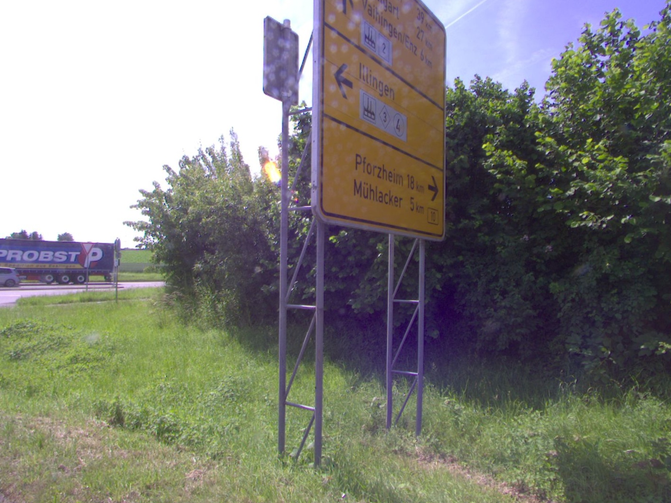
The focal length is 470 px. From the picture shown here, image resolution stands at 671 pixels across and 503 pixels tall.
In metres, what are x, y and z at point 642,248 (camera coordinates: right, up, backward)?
(4.17, 0.03, -6.44)

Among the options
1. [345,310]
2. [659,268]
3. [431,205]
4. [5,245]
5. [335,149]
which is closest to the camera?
[335,149]

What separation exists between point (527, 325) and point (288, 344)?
444 centimetres

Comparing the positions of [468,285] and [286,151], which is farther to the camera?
[468,285]

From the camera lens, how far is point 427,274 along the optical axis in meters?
7.50

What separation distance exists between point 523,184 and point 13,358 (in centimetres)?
1017

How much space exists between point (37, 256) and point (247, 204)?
4181 cm

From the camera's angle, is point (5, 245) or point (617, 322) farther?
point (5, 245)

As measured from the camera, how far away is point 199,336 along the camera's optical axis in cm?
1047

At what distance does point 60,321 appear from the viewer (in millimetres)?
13022

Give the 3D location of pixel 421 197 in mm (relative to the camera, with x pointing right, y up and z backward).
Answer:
(958, 581, -5240)

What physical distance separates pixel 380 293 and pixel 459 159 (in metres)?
2.46

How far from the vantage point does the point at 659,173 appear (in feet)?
20.8

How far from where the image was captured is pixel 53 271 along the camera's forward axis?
141ft

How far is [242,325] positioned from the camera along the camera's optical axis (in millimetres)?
11146

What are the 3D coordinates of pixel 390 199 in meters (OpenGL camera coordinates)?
(0.54, 0.49, -4.63)

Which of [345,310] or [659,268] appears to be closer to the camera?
[659,268]

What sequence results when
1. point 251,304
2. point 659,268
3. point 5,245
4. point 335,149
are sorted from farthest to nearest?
point 5,245, point 251,304, point 659,268, point 335,149

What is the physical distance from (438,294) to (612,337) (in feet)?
8.54

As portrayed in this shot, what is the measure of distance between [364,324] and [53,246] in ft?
141

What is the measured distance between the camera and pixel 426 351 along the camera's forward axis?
799 centimetres

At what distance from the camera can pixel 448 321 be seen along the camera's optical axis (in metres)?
8.42

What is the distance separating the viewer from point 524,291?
7169mm
